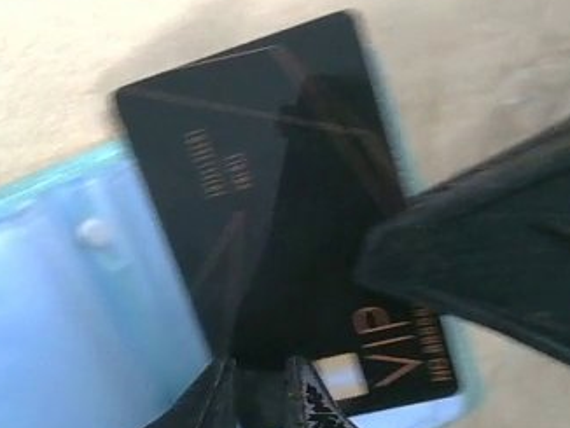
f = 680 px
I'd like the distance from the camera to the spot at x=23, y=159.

Approximately 14.3 centimeters.

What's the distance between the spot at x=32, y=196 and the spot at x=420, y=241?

They're about 8.0 centimeters apart.

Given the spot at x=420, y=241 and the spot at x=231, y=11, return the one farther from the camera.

The spot at x=231, y=11 is further away.

